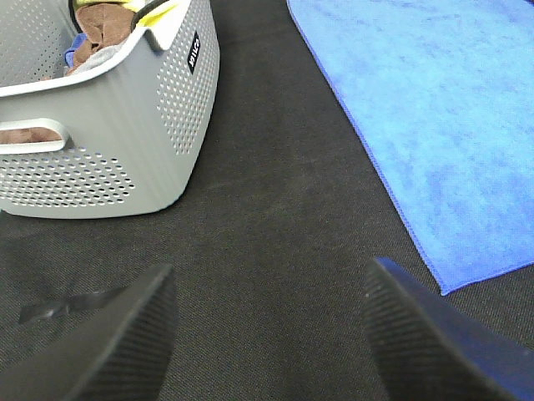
<question>Still short of the basket at [117, 142] after the jaws advance 30 centimetres straight ahead?</question>
<answer>no</answer>
<question>Does the basket at [117, 142] sit on the left-hand side of the gripper in this picture?</question>
<answer>yes</answer>
